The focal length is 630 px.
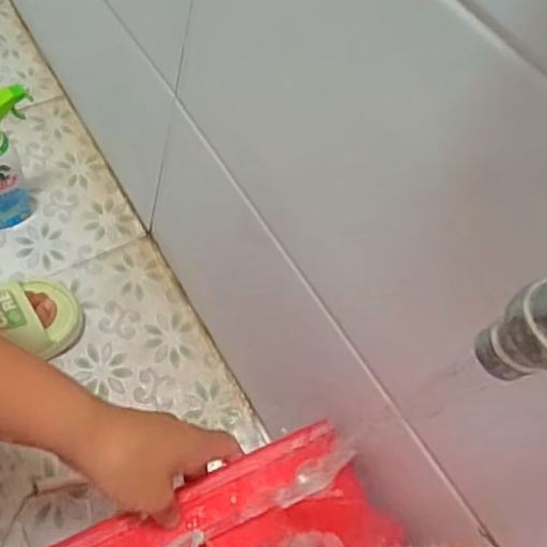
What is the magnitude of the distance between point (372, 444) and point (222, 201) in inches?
14.49

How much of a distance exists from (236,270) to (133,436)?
523 millimetres

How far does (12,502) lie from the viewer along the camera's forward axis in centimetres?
72.3

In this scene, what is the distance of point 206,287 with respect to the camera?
0.918 metres

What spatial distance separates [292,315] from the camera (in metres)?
0.910

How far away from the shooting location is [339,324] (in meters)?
0.568

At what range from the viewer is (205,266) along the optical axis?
2.966 feet

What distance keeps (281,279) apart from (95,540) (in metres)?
0.493

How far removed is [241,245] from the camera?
87.6cm

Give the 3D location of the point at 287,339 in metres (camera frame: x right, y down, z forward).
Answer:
(0.010, 0.083, 0.921)

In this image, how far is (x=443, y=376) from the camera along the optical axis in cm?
49.2

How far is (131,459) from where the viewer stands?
380 mm

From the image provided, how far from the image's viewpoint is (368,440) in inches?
35.64

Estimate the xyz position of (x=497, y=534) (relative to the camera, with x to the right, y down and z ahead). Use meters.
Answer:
(0.145, 0.174, 0.521)

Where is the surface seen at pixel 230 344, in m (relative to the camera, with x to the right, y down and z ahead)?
(-0.071, 0.095, 0.938)

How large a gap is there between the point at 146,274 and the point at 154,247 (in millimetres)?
52
